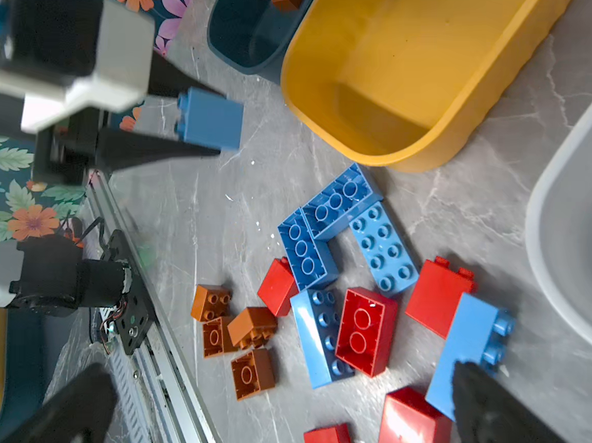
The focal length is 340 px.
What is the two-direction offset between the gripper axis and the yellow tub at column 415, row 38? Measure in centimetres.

right by 11.8 centimetres and up by 6.2 centimetres

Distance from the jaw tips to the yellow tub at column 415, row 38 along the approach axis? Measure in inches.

about 9.8 inches

